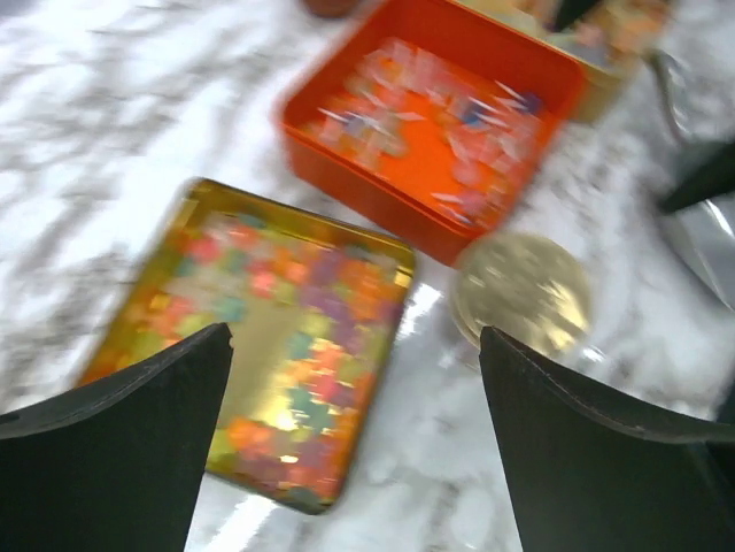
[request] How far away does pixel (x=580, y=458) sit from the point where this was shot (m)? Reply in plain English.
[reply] In camera coordinates, pixel (x=580, y=458) has a depth of 0.076 m.
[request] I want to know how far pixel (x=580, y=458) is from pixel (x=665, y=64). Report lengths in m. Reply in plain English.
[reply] A string stretched from pixel (x=580, y=458) to pixel (x=665, y=64) would measure 0.412 m.
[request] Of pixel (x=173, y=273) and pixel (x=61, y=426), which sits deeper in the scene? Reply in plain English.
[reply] Of pixel (x=173, y=273) and pixel (x=61, y=426), the more distant from the viewpoint is pixel (x=173, y=273).
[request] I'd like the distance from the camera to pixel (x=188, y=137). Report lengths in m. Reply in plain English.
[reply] The distance between the lens and pixel (x=188, y=137) is 0.392 m.
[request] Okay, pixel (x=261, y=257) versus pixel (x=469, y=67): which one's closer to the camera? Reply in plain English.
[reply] Weighing pixel (x=261, y=257) against pixel (x=469, y=67) for camera distance, the nearer is pixel (x=261, y=257).
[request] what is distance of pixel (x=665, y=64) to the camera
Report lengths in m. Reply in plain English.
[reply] Pixel (x=665, y=64) appears at a camera distance of 0.365 m.
